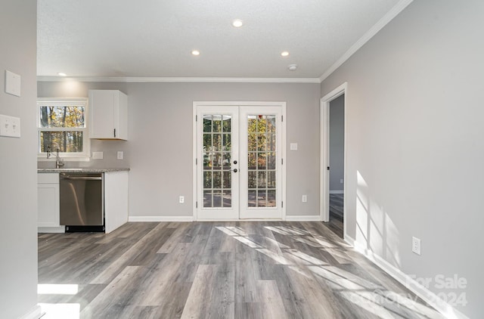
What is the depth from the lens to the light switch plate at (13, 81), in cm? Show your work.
Edge pixels: (13, 72), (12, 95)
Real span across the line of sight ≈ 13.4 cm
Apparent span = √((13 − 12)² + (95 − 72)²) = 23 px
Focal length ≈ 230 px
Distance from the camera = focal length × real span / apparent span = 230 × 13.4 / 23 = 134.0 cm
